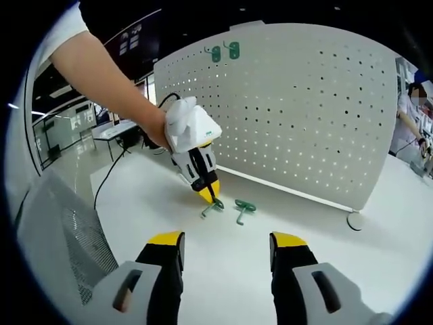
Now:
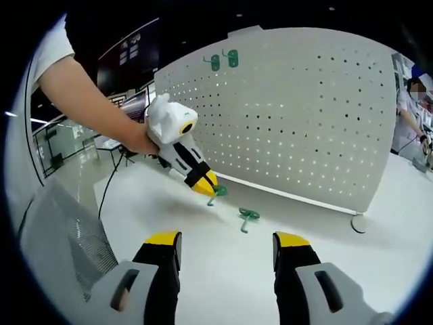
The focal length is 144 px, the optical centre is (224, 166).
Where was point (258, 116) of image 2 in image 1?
[257, 108]
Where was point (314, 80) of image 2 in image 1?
[315, 76]
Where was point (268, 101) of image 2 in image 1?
[268, 94]
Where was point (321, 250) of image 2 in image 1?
[316, 247]
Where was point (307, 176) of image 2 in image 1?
[304, 170]
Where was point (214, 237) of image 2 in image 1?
[209, 229]
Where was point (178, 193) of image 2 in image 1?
[175, 183]
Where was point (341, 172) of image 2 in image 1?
[338, 168]
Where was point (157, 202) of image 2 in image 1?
[153, 192]
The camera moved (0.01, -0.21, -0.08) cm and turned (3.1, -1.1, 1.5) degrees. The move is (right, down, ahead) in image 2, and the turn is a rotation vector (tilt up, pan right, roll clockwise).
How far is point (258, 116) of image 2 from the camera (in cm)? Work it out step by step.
Same point in image 1: (257, 108)
Lens distortion: too large to triangulate
Depth ≈ 28.7 cm
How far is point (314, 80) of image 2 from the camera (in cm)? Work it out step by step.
Same point in image 1: (315, 76)
Lens distortion: too large to triangulate
Depth ≈ 18.3 cm
